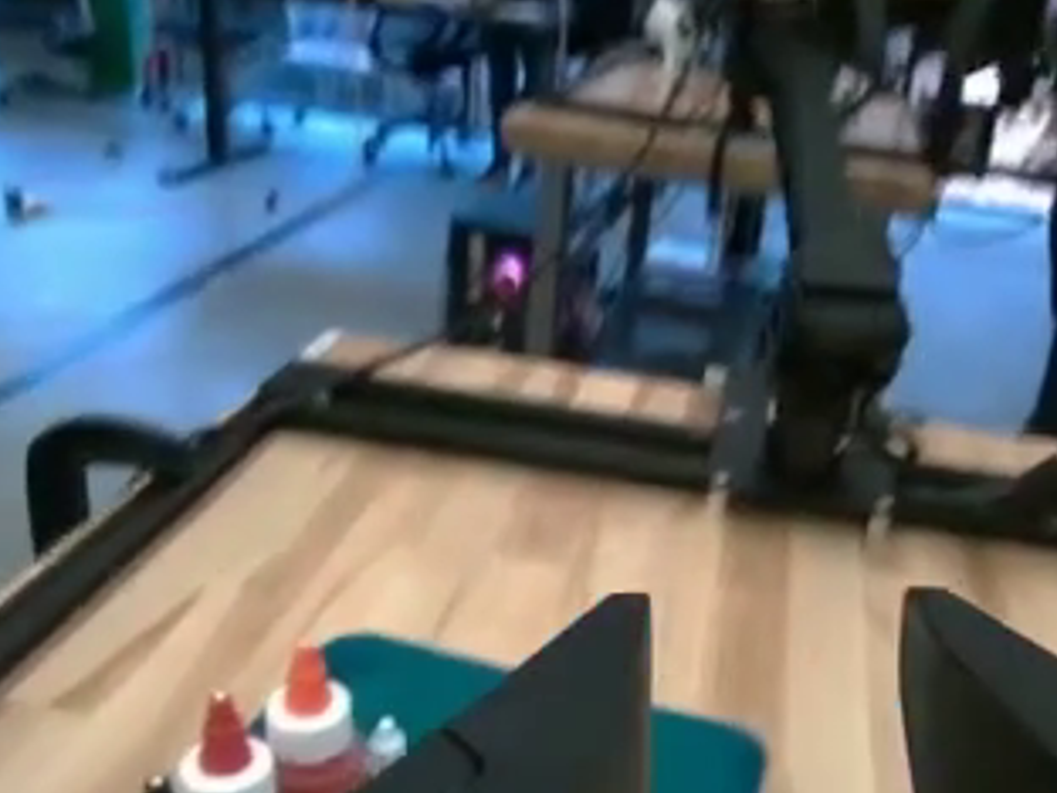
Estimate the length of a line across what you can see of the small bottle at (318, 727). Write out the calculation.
Physical size: about 2.5 cm
Edges: (270, 740), (349, 720)
Size in the image = sqrt((349 - 270)^2 + (740 - 720)^2) = 81 px
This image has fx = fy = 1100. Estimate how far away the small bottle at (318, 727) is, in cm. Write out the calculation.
Depth = focal length * physical size / size in the image = 1100 * 2.5 / 81 = 34.0 cm
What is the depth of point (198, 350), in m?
3.05
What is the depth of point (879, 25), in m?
0.44
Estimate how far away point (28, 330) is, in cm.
306.5
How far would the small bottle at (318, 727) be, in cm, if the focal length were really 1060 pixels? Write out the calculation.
Depth = focal length * physical size / size in the image = 1060 * 2.5 / 81 = 32.7 cm
